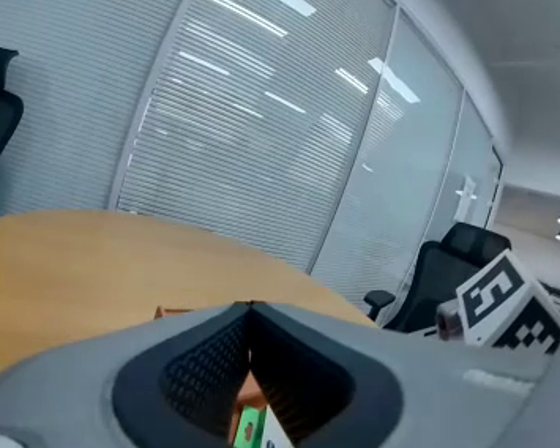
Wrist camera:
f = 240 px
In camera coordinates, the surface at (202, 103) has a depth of 84.4 cm.
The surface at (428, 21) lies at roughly 127.1 cm from the camera.
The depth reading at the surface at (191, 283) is 52.8 cm.
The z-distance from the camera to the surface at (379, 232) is 161.7 cm.
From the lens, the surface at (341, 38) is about 101.9 cm away.
